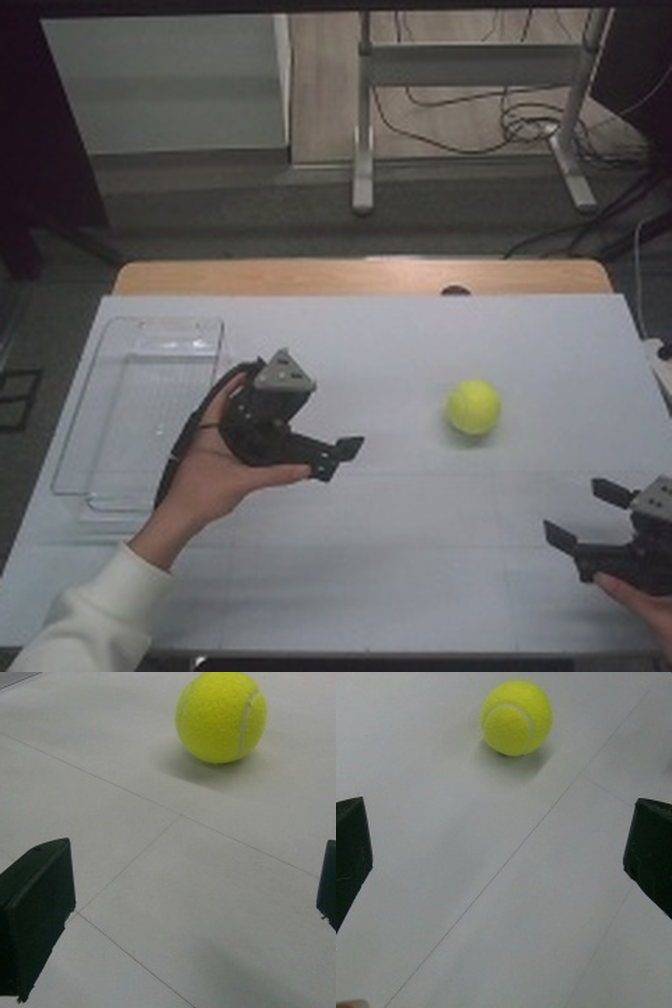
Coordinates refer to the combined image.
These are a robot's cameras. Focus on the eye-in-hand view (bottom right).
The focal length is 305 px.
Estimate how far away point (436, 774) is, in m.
0.29
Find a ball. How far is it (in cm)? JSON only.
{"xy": [517, 717], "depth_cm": 25.5}
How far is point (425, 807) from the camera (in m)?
0.27
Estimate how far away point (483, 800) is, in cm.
27.8
